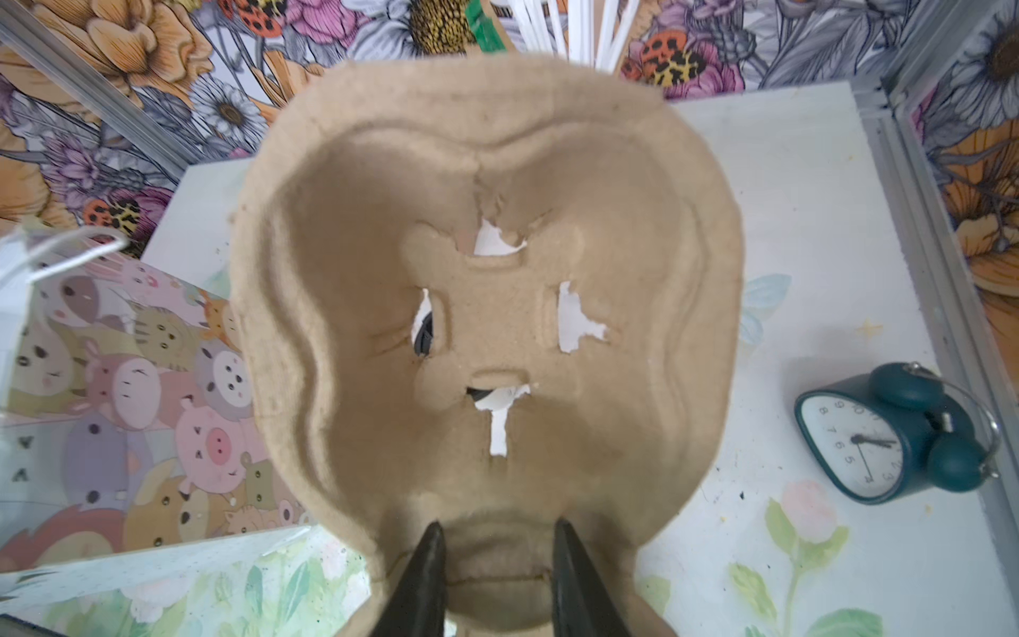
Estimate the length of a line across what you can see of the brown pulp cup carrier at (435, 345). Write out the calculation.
True span: about 10.3 cm
Endpoints: (243, 345), (735, 345)
Span in pixels = 735 - 243 = 492 px
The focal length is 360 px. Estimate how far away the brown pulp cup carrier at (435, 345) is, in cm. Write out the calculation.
Distance from the camera = focal length * true span / span in pixels = 360 * 10.3 / 492 = 7.5 cm
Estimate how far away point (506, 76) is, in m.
0.063
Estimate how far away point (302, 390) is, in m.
0.078
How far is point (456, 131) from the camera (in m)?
0.067
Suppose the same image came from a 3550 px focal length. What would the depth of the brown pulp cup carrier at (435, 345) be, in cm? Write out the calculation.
Distance from the camera = focal length * true span / span in pixels = 3550 * 10.3 / 492 = 74.3 cm
